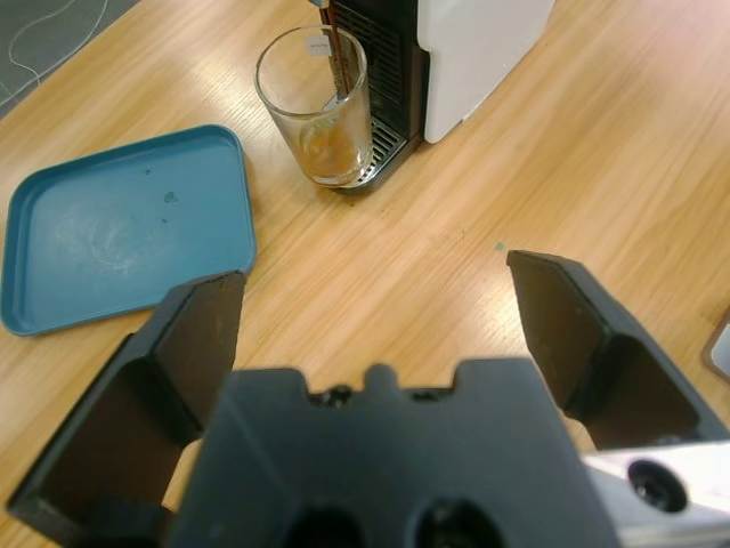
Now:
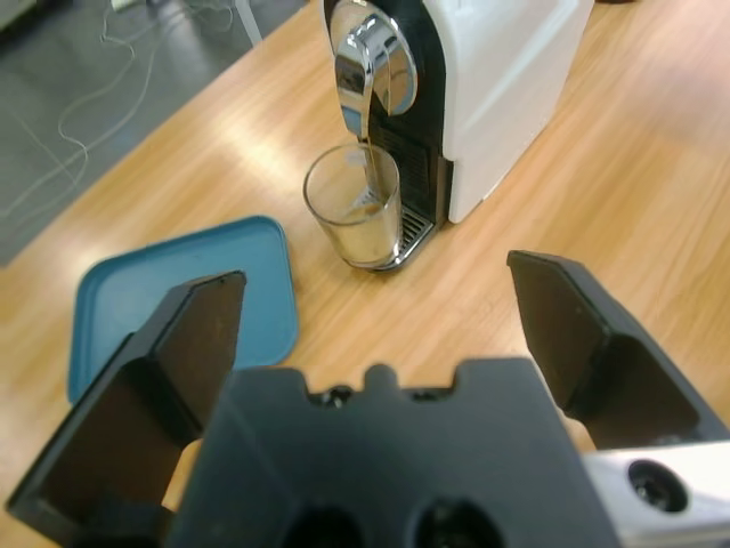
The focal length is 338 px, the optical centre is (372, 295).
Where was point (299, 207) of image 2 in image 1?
[258, 118]
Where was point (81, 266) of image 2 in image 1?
[15, 180]
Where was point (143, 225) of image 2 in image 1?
[83, 135]
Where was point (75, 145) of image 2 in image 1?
[28, 72]
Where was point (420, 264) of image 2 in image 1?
[391, 187]
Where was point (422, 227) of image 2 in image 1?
[394, 144]
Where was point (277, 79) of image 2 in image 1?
out of view
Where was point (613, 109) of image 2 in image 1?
[606, 31]
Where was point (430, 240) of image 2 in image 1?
[403, 161]
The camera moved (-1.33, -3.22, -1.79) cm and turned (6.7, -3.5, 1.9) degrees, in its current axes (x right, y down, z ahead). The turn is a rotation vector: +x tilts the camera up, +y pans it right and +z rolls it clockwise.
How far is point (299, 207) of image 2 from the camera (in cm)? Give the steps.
Same point in image 1: (258, 118)
Lens distortion: small
Corrected for the turn = (258, 118) rotated by (-6.7, 3.5, -1.9) degrees = (281, 172)
Parallax in y = 172 - 207 = -35 px
Pixels from centre = 172 - 295 = -123 px
Depth = (focal length * move down - pixels from centre * move ahead) / parallax = (338 * (-3.22) - (-123) * (-1.79)) / (-35) = (-1088.36 - 220.17) / (-35) = -1308.53 / (-35) = 37.4 cm
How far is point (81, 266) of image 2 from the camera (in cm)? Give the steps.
Same point in image 1: (15, 180)
Lens distortion: too large to triangulate
Depth: about 39.5 cm
